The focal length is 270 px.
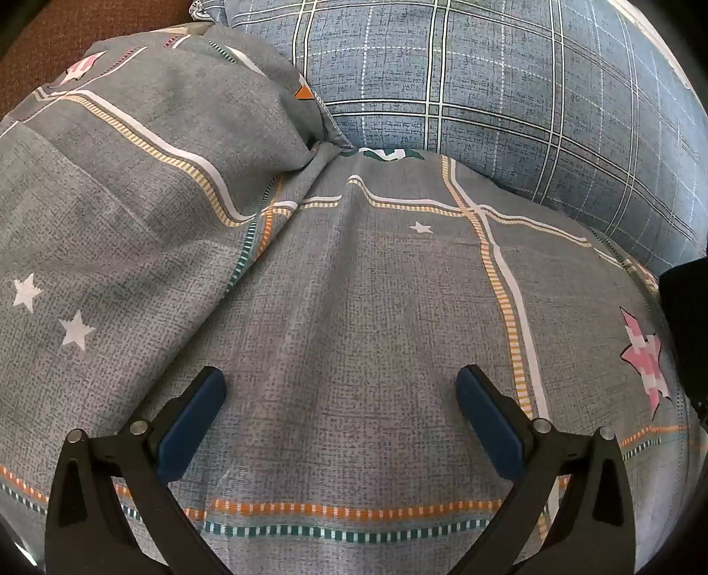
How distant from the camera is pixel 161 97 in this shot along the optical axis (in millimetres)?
135

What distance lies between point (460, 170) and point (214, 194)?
0.816 ft

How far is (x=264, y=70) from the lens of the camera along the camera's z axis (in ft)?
0.644

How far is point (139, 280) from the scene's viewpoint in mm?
102

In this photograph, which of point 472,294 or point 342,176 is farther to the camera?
point 342,176

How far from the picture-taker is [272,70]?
20.2cm

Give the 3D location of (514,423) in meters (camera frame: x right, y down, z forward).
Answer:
(0.054, 0.042, 0.064)

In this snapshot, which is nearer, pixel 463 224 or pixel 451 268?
pixel 451 268

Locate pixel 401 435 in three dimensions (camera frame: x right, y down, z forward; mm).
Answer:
(24, 59, 98)

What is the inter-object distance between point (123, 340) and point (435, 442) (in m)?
0.139

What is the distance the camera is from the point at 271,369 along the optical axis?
11.1cm

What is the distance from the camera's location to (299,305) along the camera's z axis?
0.436ft

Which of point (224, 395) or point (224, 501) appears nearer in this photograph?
point (224, 501)

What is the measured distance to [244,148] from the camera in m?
0.178

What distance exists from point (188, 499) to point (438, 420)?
110 mm

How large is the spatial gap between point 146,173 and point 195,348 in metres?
0.105

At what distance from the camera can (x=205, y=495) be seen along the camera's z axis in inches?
2.91

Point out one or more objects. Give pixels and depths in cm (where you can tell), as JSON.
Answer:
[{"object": "pants", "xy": [685, 309]}, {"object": "grey sheet", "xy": [354, 309], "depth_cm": 13.6}, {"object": "blue plaid pillow", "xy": [486, 74]}]
